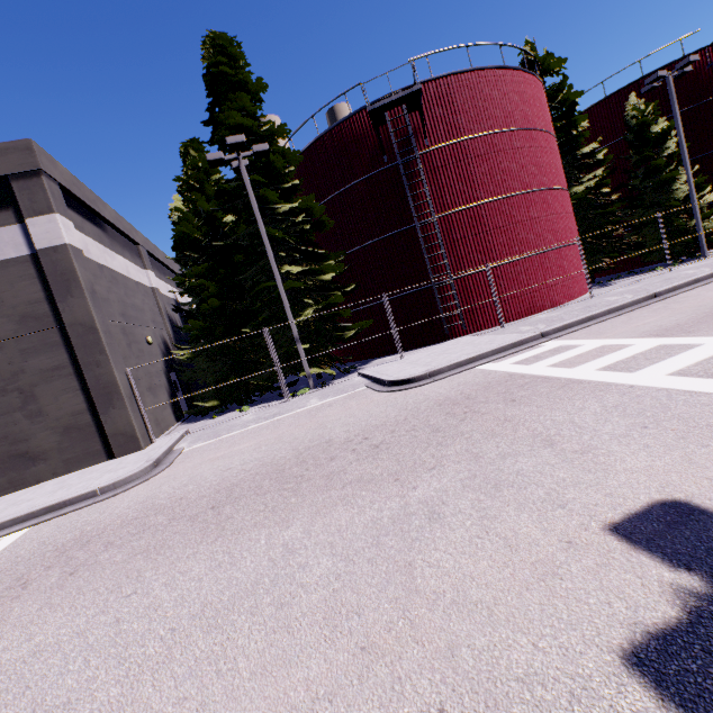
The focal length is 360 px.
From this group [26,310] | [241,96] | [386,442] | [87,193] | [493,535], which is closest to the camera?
[493,535]

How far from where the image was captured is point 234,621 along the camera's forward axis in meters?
3.46

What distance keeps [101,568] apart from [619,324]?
45.0ft

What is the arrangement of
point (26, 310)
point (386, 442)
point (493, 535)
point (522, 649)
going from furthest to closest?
point (26, 310) → point (386, 442) → point (493, 535) → point (522, 649)

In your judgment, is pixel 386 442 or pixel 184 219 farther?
pixel 184 219

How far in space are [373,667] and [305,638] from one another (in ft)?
2.35

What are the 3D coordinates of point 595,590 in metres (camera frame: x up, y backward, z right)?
(-1.73, -2.65, 1.76)

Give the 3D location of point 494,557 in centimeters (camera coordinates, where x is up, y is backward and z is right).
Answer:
(-183, -327, 126)

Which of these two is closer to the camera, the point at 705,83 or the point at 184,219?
the point at 184,219

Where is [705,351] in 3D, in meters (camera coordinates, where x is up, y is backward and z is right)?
(0.09, -6.65, 6.49)

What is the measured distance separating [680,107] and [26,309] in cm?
3684

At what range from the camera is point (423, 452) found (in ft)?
19.7

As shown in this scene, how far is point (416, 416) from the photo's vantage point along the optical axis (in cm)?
802

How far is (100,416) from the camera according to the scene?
12.5 m

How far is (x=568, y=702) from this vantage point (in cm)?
203

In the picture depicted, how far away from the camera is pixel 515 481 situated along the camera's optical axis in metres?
4.34

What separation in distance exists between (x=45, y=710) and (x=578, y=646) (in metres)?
4.34

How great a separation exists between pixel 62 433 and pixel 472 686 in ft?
48.9

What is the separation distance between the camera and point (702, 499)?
3192 mm

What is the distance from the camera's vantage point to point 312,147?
19.5 metres

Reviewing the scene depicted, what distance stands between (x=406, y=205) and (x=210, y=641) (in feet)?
59.8

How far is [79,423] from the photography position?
12.6 meters

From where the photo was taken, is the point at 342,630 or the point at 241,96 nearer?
the point at 342,630
